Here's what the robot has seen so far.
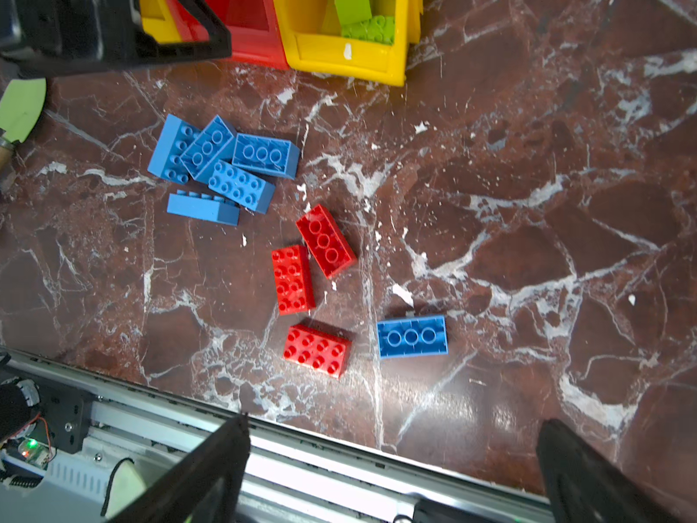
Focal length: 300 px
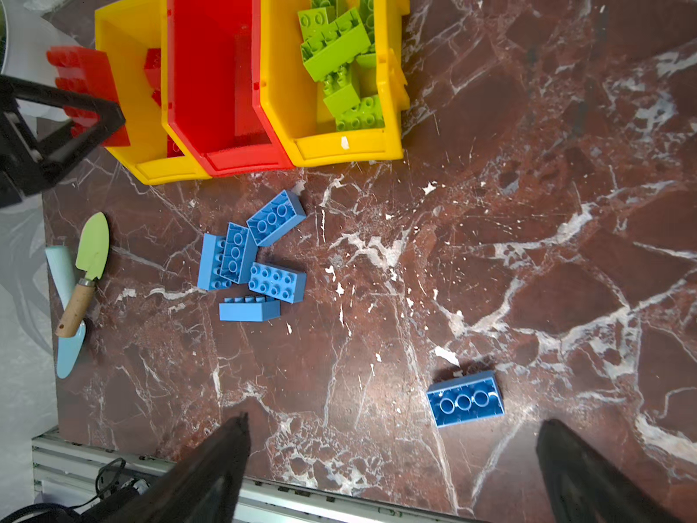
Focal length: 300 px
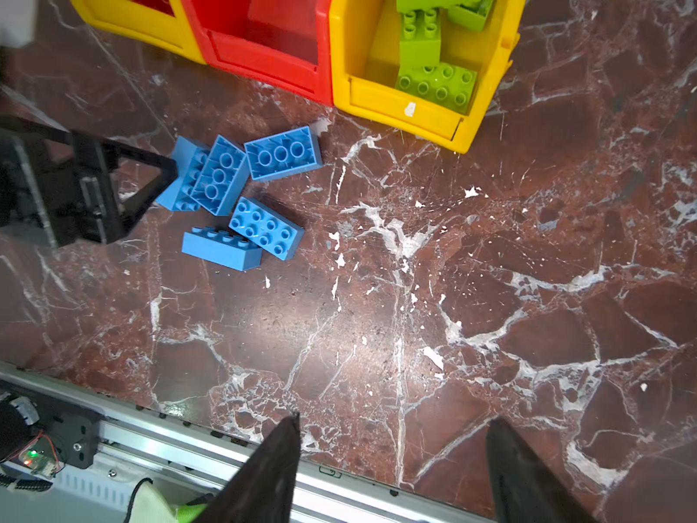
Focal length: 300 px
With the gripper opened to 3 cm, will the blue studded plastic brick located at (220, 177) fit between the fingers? no
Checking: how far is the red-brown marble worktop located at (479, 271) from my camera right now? 28.7 cm or so.
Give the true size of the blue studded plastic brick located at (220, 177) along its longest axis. Looks like 6.5 cm.
